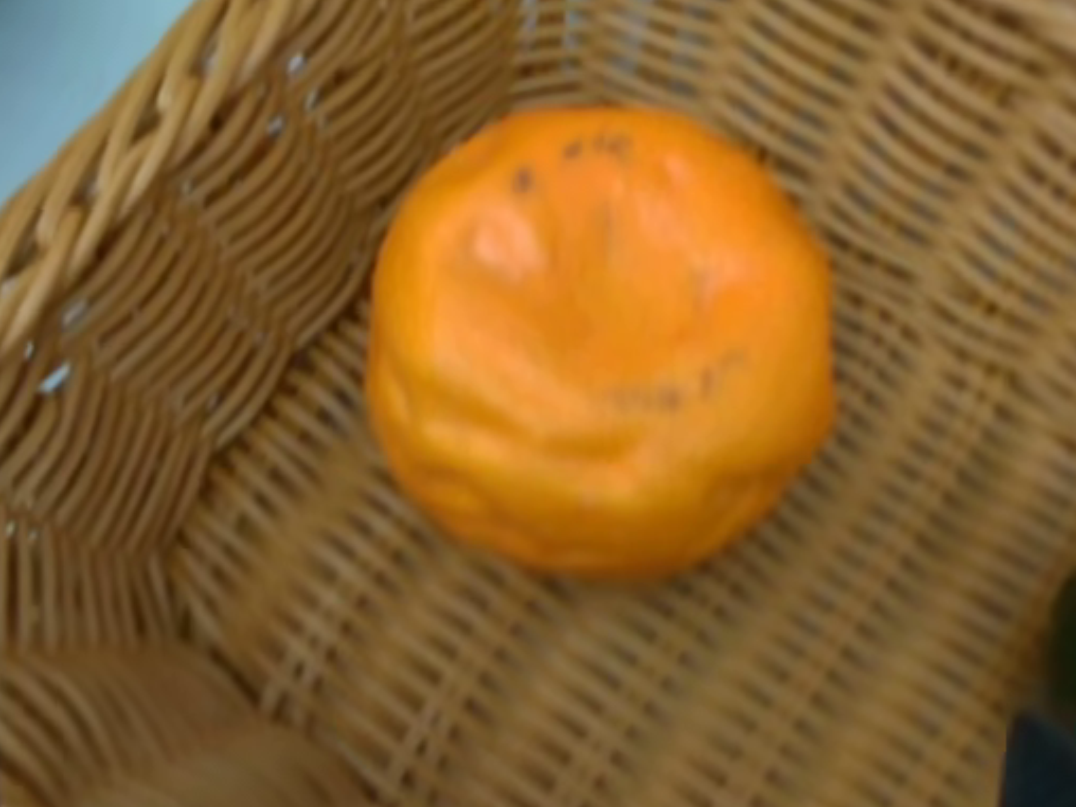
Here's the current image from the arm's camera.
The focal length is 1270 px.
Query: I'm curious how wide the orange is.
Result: From the image, the width of the orange is estimated at 6.4 centimetres.
